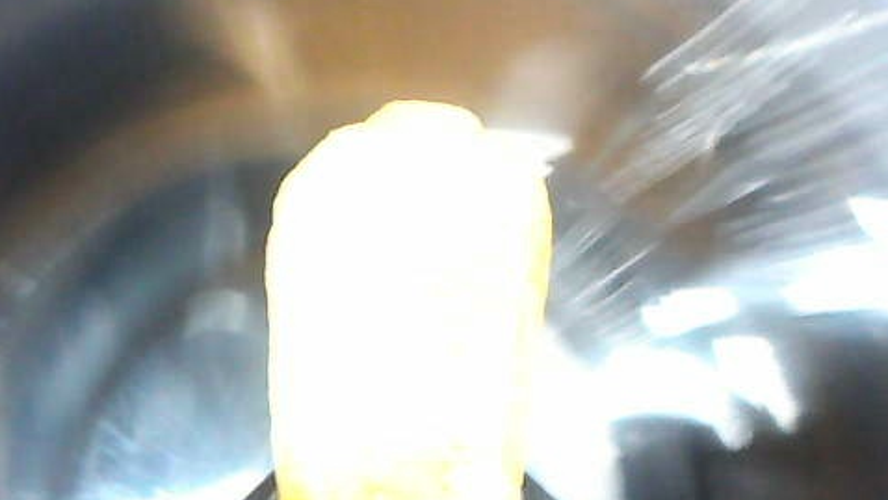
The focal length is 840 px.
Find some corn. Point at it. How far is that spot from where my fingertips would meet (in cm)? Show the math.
Where the fingertips would meet: pixel (396, 486), depth ~ 13.4 cm
Corn: pixel (405, 441), depth ~ 9.5 cm
Forward = object depth - fingertip depth = 9.5 - 13.4 = -3.9 cm
Right of the fingertips ~ 0.1 cm
Down from the fingertips ~ -1.3 cm
Total distance = sqrt(forward**2 + right**2 + down**2) = sqrt((-3.9)**2 + 0.1**2 + (-1.3)**2) = 4.1 cm
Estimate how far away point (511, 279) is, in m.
0.097
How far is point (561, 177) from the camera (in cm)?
21.0
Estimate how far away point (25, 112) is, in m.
0.192
